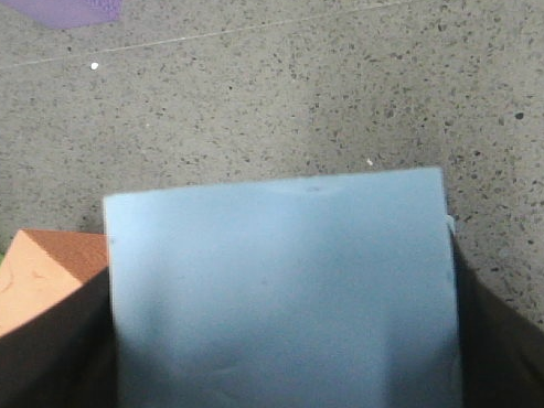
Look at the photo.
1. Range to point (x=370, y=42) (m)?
Roughly 0.263 meters.
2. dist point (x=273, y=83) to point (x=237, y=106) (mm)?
About 24 millimeters, straight-line.
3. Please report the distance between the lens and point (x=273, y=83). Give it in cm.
Approximately 28.8 centimeters.
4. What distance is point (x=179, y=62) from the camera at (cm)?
Point (x=179, y=62) sits about 32.2 centimeters away.
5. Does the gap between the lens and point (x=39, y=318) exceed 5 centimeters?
Yes.
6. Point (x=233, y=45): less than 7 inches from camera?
No.
